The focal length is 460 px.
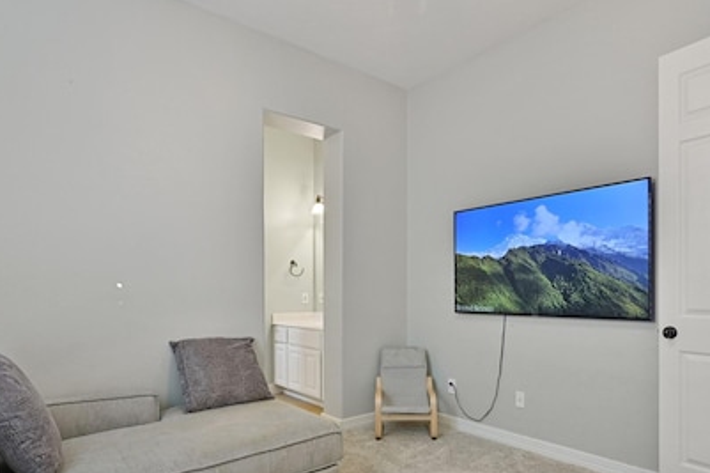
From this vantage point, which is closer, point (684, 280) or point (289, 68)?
point (684, 280)

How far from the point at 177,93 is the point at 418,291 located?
2434 millimetres

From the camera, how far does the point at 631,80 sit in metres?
2.87

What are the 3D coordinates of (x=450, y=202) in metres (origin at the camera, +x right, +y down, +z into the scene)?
(0.82, -0.26, 3.91)

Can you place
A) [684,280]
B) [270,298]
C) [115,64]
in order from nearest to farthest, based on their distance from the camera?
[684,280] < [115,64] < [270,298]

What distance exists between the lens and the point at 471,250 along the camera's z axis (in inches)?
143

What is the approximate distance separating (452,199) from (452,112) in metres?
0.73

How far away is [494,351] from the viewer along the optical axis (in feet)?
11.2

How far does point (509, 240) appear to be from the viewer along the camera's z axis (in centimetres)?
335

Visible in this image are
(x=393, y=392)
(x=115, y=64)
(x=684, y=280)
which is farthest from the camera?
(x=393, y=392)

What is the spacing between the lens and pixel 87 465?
183 centimetres

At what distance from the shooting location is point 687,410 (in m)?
2.27

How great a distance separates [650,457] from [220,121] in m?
3.47

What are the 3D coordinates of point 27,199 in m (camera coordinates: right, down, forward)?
(-1.75, -0.18, 2.57)

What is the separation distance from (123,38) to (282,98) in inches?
42.4

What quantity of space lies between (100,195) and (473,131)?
2.71m

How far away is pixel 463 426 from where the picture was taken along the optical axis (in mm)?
3586

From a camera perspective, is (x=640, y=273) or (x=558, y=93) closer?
(x=640, y=273)

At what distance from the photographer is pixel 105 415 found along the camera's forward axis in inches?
96.3

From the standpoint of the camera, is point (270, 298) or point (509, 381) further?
point (270, 298)

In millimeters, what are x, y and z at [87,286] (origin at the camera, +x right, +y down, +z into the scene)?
(-1535, 303, 2692)

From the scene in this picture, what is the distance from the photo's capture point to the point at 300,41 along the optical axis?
12.1 feet

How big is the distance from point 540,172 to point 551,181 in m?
0.11
